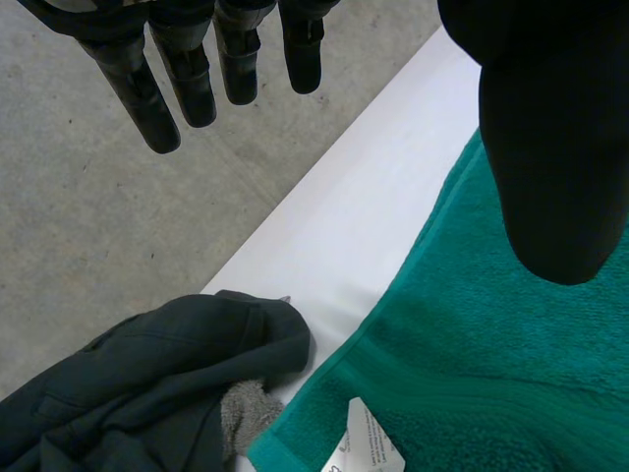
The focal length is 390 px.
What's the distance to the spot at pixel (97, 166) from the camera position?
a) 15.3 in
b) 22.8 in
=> b
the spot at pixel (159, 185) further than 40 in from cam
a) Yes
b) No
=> b
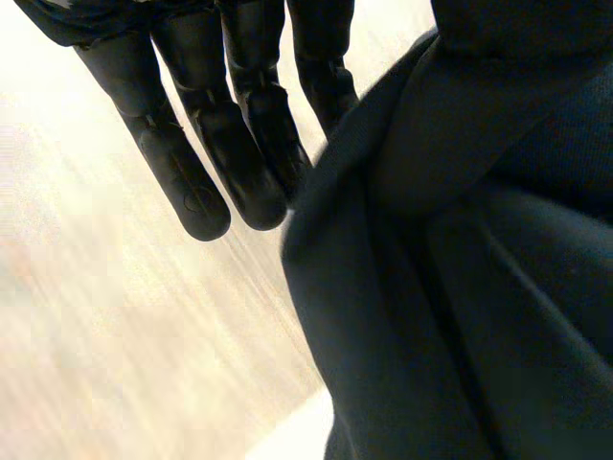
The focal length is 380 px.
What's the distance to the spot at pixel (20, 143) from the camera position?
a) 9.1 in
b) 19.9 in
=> b
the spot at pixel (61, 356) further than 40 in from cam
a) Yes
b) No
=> b
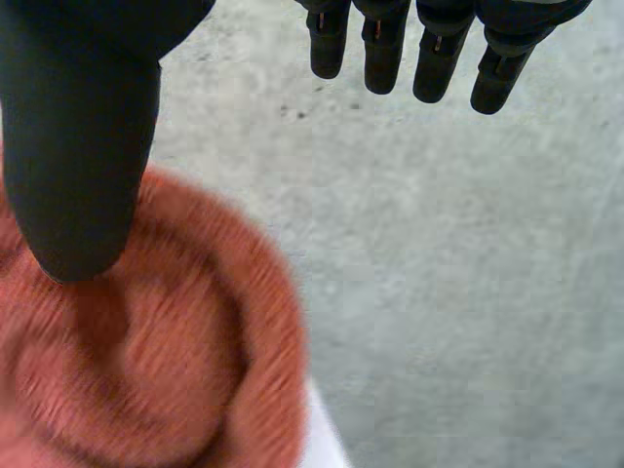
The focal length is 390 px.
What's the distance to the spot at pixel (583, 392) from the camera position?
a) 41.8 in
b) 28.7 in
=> b
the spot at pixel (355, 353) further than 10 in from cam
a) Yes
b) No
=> a
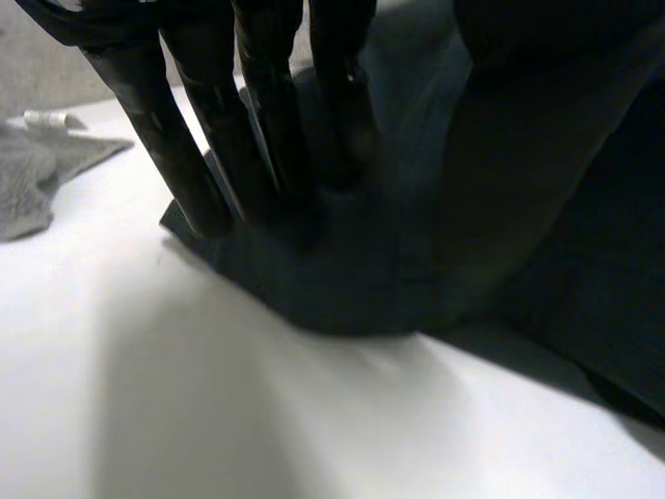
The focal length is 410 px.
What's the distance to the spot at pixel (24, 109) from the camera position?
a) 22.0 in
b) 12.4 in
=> a
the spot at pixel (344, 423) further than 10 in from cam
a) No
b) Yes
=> a
